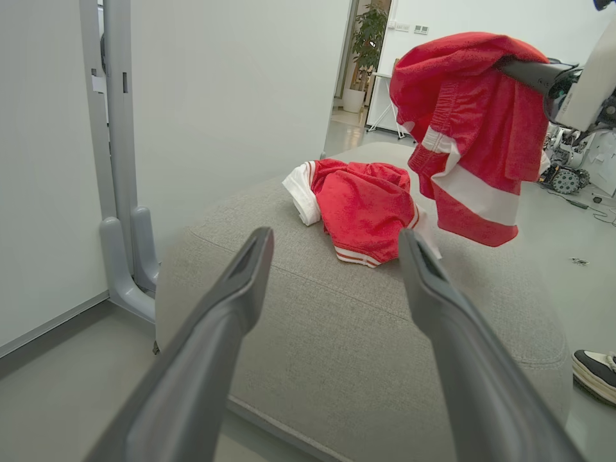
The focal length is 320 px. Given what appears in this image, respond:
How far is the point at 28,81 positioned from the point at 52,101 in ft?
0.131

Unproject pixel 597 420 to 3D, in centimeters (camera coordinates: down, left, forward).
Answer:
(43.4, -65.5, 64.9)

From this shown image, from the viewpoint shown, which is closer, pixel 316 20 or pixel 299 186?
pixel 299 186

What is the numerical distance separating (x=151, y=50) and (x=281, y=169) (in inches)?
24.93

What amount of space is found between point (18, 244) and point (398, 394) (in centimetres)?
58.3

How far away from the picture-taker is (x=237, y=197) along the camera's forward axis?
0.508 meters

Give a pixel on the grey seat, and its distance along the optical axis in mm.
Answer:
(326,334), 352 mm

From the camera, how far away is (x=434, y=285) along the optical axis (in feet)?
0.255

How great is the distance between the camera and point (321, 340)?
35.4 cm

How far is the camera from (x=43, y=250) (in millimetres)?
524

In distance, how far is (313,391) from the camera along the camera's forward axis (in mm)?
373

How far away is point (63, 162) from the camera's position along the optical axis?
20.02 inches

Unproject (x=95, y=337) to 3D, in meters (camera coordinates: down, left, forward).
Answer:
(0.212, 0.421, 0.640)

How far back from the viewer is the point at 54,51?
44.4cm

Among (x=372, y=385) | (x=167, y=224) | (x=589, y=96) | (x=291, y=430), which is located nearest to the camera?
(x=589, y=96)

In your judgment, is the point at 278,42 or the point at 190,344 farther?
the point at 278,42

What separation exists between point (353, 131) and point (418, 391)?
414.2cm

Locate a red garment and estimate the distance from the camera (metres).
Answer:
[474,129], 0.287 metres

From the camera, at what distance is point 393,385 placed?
1.086 ft
